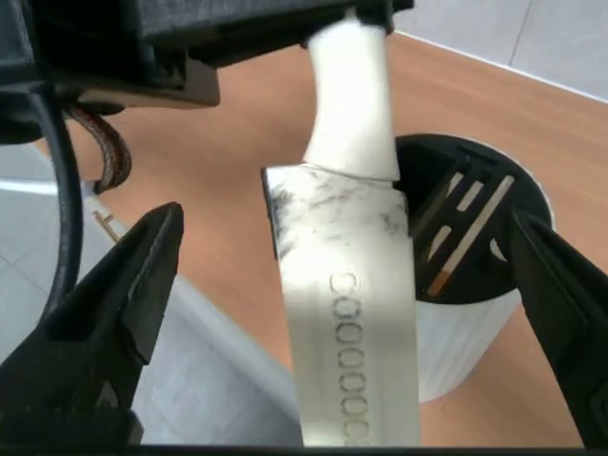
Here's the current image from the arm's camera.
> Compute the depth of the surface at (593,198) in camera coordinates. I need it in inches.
20.5 inches
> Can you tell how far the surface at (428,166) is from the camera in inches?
11.6 inches
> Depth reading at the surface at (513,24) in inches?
23.6 inches
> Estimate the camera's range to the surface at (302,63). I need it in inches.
31.0 inches
